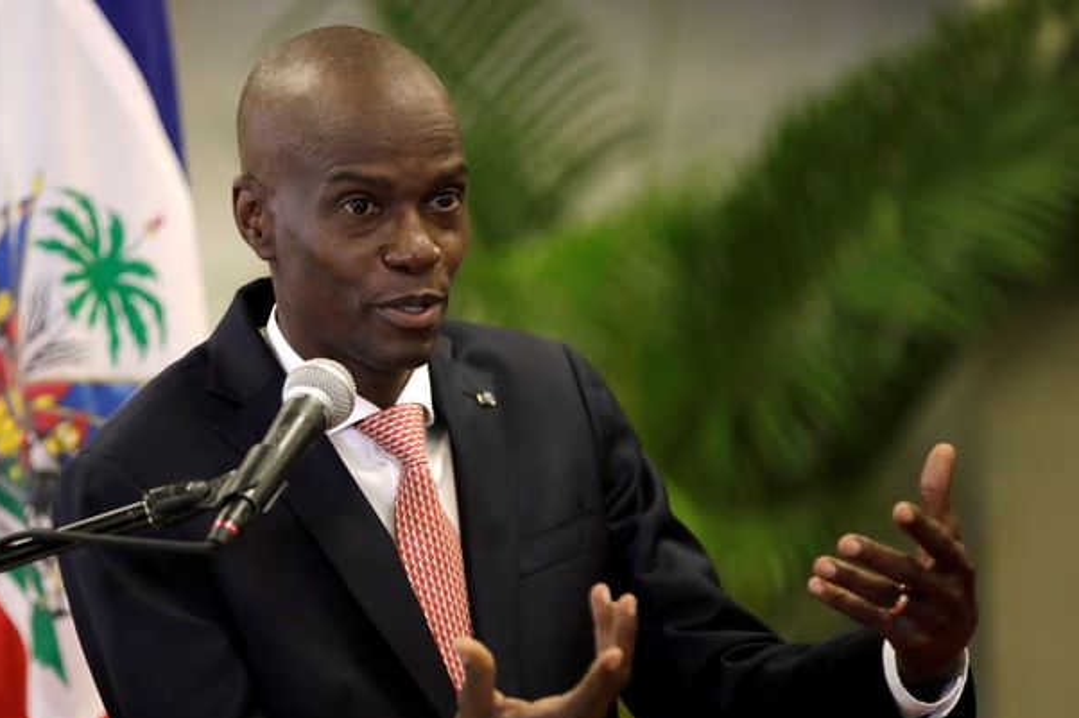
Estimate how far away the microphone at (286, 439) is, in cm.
397.1
